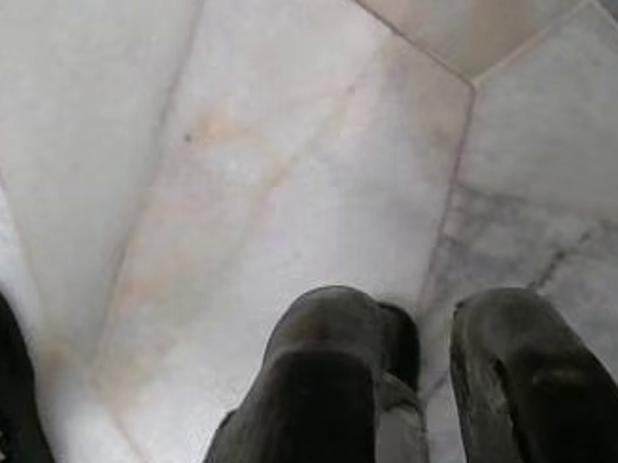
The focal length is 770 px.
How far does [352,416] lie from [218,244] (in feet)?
1.924

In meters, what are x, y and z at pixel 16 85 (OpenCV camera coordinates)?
(-0.246, -0.121, 0.667)

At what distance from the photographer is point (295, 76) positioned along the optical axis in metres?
0.639

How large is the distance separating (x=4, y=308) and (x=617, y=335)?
518 mm

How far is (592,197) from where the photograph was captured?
0.610 m

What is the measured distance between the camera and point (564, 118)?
24.11 inches

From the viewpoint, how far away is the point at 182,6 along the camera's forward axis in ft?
2.129

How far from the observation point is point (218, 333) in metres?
0.649

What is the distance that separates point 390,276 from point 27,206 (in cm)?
31.5

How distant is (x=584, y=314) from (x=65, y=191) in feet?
1.475

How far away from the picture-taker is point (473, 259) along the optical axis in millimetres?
625

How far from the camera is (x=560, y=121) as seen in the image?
613 mm

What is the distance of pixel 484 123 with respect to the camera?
621 millimetres

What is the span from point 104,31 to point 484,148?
331 mm

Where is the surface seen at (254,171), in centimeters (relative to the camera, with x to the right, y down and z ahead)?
(-4.5, -4.9, 64.4)

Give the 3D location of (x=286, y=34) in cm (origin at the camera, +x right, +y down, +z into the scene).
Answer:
(-1.8, -16.1, 64.0)

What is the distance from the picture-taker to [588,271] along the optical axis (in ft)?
2.007

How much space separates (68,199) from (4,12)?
6.48 inches
